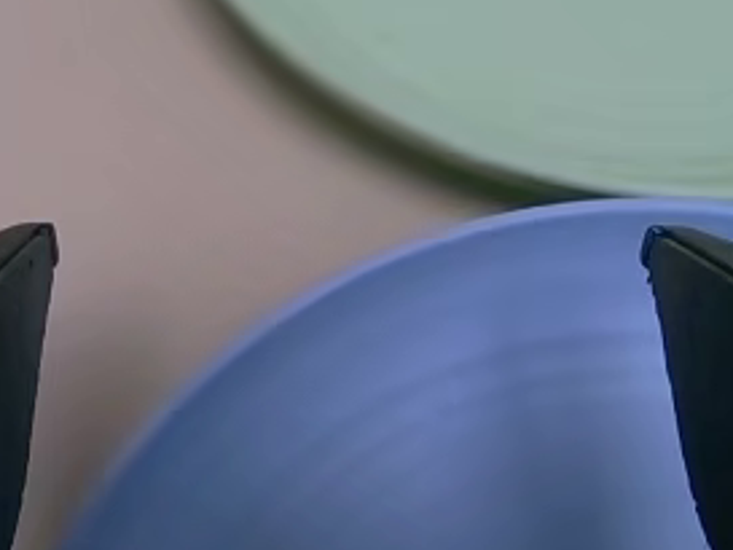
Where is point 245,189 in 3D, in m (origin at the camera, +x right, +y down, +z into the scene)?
(-0.022, -0.016, 0.193)

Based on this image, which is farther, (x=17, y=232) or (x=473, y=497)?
(x=473, y=497)

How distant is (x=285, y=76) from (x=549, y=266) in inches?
2.61

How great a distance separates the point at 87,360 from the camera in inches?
6.94

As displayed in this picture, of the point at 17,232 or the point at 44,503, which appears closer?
the point at 17,232

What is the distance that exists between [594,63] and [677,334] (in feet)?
0.32

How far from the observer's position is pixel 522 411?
0.17 metres

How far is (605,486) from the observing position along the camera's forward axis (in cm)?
17.0

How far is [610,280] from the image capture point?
17.3 cm

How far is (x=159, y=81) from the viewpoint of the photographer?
0.20 meters

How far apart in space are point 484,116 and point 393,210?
0.02 metres

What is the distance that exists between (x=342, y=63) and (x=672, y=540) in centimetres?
9.8

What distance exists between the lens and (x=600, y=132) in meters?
0.19

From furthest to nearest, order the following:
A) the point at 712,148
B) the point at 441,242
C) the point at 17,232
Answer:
1. the point at 712,148
2. the point at 441,242
3. the point at 17,232

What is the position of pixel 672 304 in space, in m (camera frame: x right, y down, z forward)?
(0.034, 0.003, 0.120)

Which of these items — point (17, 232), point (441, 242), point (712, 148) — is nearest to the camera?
point (17, 232)

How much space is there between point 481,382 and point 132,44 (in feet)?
0.32

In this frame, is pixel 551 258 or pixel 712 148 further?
pixel 712 148

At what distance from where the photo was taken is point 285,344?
15.9 cm

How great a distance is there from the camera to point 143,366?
17.6cm

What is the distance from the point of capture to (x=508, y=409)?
172 mm

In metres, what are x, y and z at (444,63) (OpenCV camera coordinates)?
(0.015, -0.041, 0.201)

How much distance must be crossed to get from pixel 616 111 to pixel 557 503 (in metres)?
0.07
